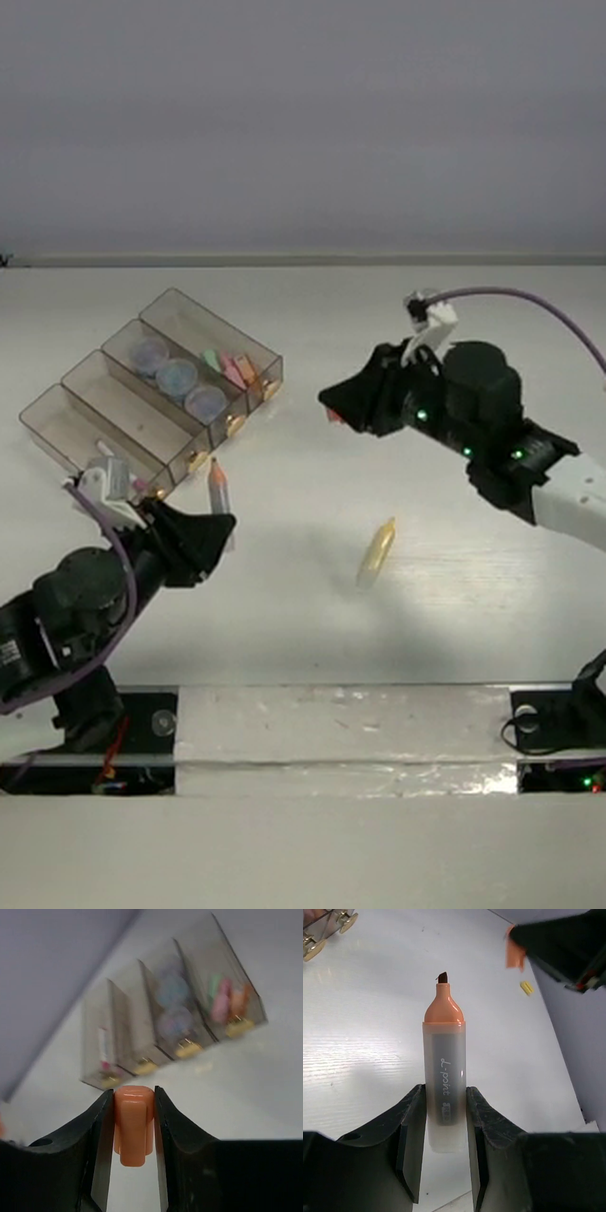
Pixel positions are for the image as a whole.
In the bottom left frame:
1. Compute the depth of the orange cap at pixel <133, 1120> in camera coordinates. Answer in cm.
Roughly 13.2 cm
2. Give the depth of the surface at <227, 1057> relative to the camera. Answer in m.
Roughly 0.382 m
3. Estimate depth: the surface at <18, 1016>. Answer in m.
Roughly 0.621 m
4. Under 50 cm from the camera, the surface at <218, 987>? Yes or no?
Yes
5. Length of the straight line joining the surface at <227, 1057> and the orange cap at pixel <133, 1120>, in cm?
Roughly 28.2 cm
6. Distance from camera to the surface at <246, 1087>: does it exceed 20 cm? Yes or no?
Yes
